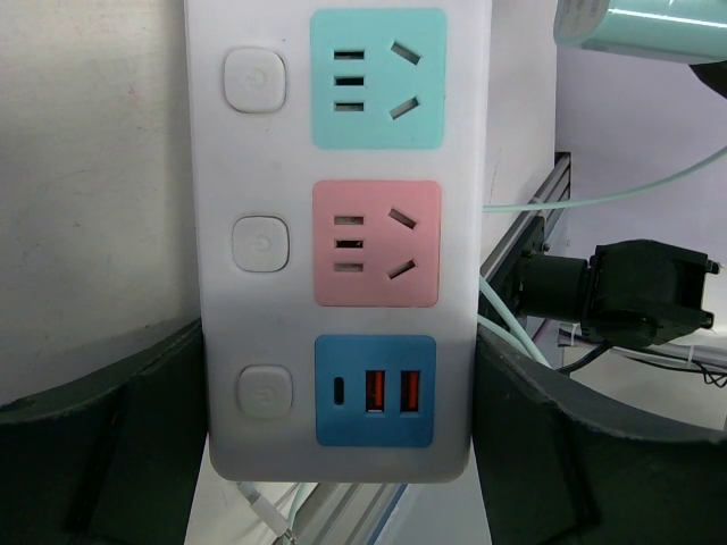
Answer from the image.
Please tell me the depth of the blue USB panel near (x=375, y=390) as seen from the camera. (Unit: cm)
Answer: 12
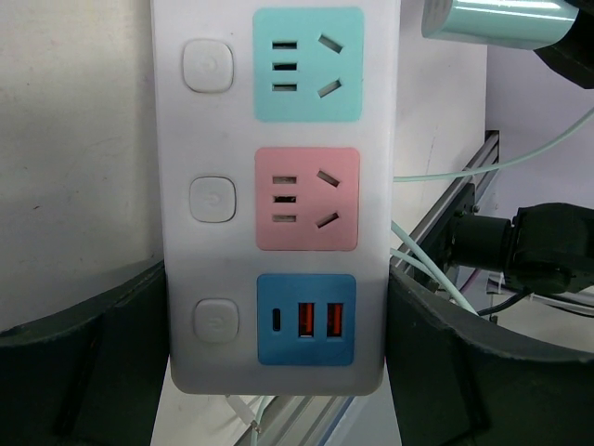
Please tell me the depth of the square pink socket near (x=308, y=199) as seen from the camera. (Unit: cm)
Answer: 11
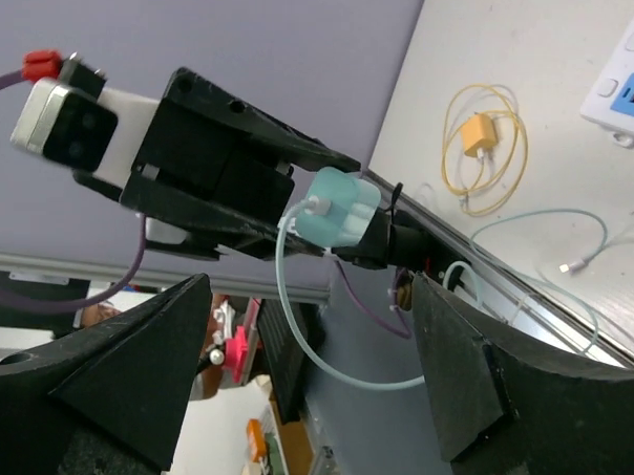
Please tell me the depth of the held plug near (x=337, y=213) as seen from the camera. (Unit: cm)
Answer: 21
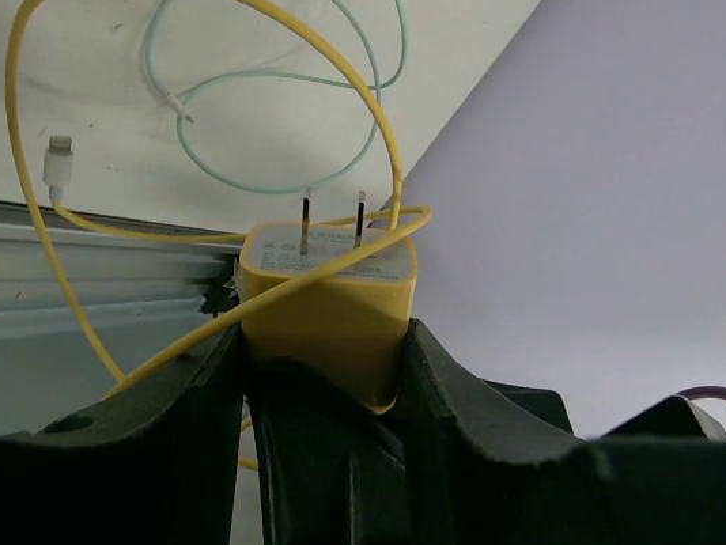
Please tell me the depth of the spot at (x=635, y=184) as seen from the camera. (Unit: cm)
Answer: 75
